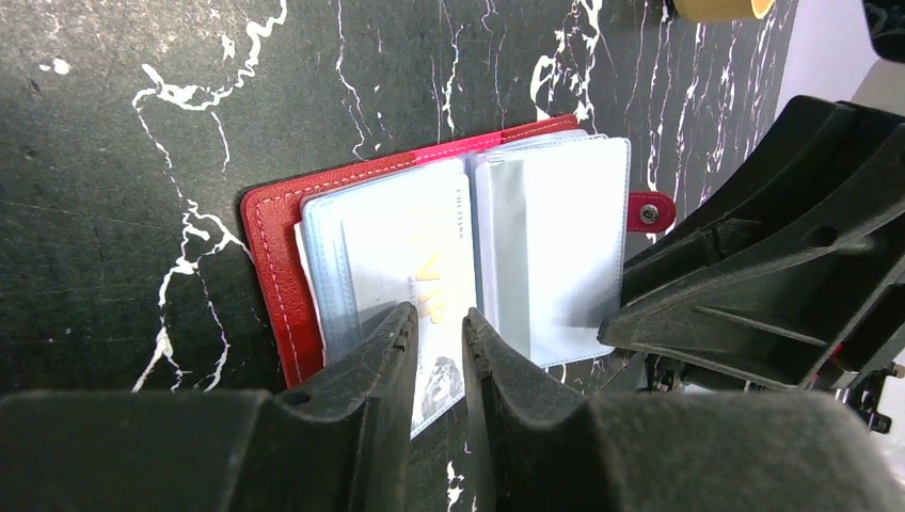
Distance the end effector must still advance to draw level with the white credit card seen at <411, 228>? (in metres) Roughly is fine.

0.02 metres.

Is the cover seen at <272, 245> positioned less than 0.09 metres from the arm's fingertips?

Yes.

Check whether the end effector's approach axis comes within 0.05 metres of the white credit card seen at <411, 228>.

Yes.

